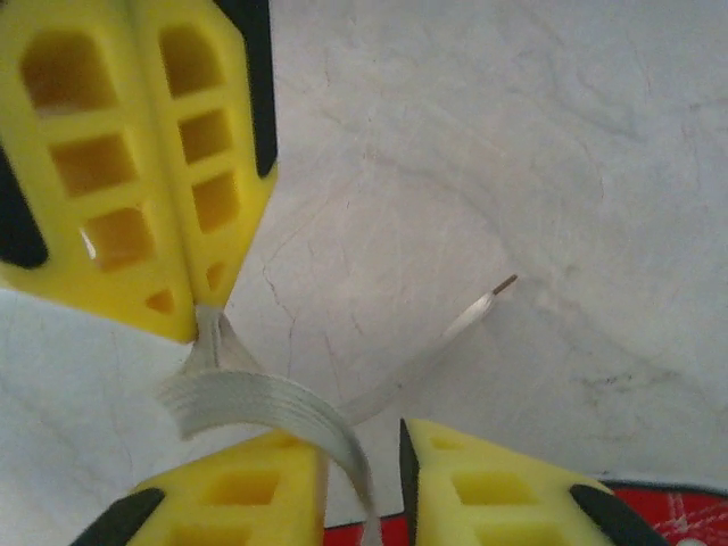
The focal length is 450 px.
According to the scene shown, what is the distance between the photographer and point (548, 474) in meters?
0.067

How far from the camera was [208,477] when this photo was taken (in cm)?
6.8

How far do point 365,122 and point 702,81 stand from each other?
22.5cm

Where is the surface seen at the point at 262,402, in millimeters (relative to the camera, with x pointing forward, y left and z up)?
(75, 16, -21)

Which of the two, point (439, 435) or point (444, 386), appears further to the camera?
point (444, 386)

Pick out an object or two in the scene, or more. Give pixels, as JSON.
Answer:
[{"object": "lace band", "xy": [267, 410]}]

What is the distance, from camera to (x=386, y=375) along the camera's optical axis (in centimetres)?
20.3

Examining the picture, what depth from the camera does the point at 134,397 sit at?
0.204 metres

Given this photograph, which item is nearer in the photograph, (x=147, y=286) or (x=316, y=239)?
(x=147, y=286)

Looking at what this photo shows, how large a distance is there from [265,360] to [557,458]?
133mm

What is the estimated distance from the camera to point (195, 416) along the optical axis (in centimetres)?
7.3

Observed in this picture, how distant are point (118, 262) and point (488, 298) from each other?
0.180 meters

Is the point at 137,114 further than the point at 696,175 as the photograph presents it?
No

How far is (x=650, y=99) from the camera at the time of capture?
0.288 metres

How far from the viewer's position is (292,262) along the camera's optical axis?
0.238 metres

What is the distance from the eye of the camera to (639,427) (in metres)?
0.186

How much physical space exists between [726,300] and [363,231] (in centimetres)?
18.1

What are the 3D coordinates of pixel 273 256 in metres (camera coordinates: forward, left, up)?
(0.240, 0.046, 0.010)
